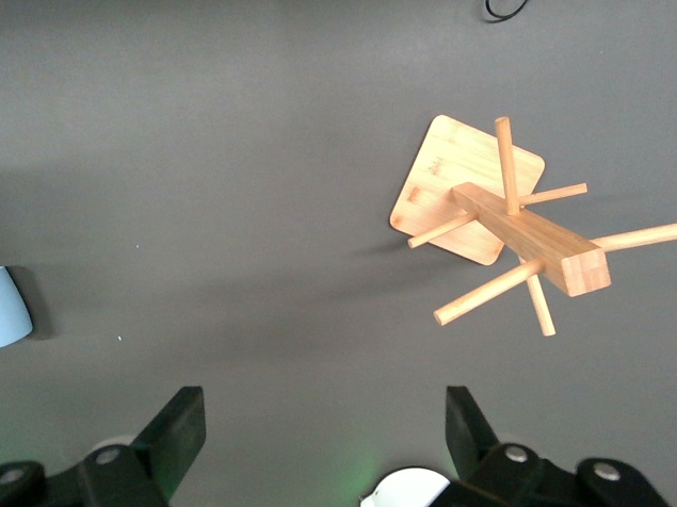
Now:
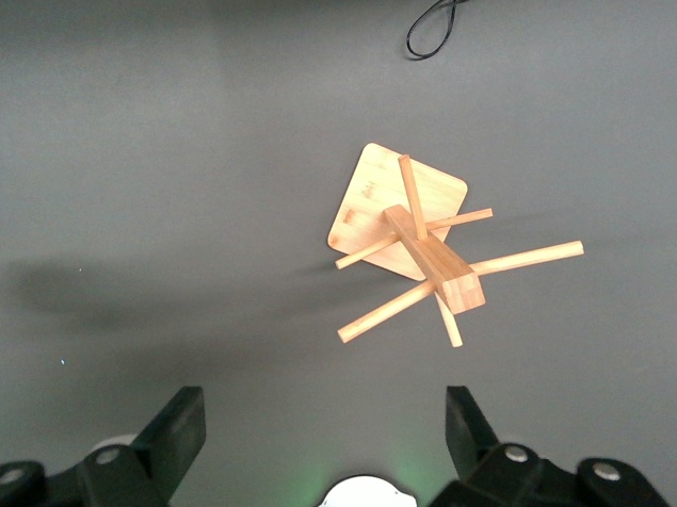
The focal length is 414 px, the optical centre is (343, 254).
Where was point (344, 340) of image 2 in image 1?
[443, 322]
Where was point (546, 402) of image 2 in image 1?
[620, 401]
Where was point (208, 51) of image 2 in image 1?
[270, 17]
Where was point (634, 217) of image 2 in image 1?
out of view
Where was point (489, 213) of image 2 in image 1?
[584, 189]
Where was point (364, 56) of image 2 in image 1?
[436, 19]
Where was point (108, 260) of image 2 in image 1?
[164, 237]
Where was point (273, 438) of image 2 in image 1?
[325, 424]
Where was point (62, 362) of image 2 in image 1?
[119, 339]
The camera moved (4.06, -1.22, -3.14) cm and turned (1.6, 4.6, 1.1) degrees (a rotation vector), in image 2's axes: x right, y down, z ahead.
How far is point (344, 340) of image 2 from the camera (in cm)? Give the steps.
Same point in image 1: (443, 322)
Lens distortion: small
Corrected for the turn = (443, 322) rotated by (-1.6, -4.6, -1.1) degrees = (410, 331)
Parallax in x = 410 - 344 = 66 px
Pixels from centre = 410 - 343 = 67 px
Depth = (focal length × move right - pixels from centre × move ahead) / parallax = (414 × 4.06 - 67 × (-3.14)) / 66 = (1680.84 - (-210.38)) / 66 = 1891.22 / 66 = 28.7 cm
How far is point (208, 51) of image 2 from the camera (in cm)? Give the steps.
Same point in image 1: (270, 17)
Lens distortion: small
Corrected for the turn = (270, 17) rotated by (-1.6, -4.6, -1.1) degrees = (232, 30)
Parallax in x = 232 - 208 = 24 px
Pixels from centre = 232 - 343 = -111 px
Depth = (focal length × move right - pixels from centre × move ahead) / parallax = (414 × 4.06 - (-111) × (-3.14)) / 24 = (1680.84 - 348.54) / 24 = 1332.3 / 24 = 55.5 cm
